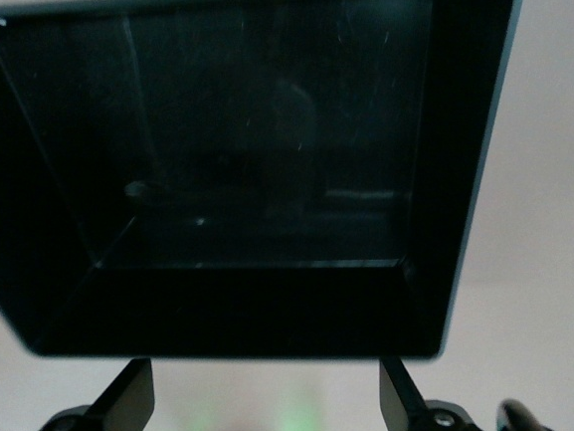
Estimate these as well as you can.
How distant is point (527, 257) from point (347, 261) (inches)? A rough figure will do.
6
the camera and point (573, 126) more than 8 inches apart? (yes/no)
yes
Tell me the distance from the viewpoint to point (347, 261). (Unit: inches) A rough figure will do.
14
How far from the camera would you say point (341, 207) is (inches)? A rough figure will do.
13
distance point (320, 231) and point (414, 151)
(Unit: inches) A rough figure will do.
4
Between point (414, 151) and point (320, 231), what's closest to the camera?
point (414, 151)
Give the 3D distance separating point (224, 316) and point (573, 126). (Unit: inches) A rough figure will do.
12
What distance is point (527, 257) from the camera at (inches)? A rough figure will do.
13
